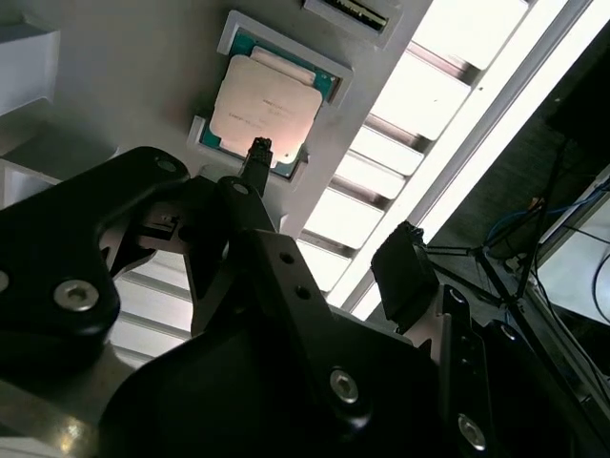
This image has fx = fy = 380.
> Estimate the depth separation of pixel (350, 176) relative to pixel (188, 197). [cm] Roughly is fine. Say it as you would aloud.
Eleven centimetres
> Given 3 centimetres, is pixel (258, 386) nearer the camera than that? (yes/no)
No
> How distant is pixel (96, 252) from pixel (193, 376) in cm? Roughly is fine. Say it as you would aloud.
Three centimetres
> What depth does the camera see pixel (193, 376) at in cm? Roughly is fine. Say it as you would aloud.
Six centimetres
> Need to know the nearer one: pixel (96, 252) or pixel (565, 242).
Pixel (96, 252)
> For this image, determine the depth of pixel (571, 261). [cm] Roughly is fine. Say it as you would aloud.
One hundred fifteen centimetres
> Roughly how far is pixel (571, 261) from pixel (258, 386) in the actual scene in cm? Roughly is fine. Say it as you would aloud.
One hundred thirty-seven centimetres
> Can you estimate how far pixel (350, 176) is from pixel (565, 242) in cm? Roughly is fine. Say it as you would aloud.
One hundred eighteen centimetres
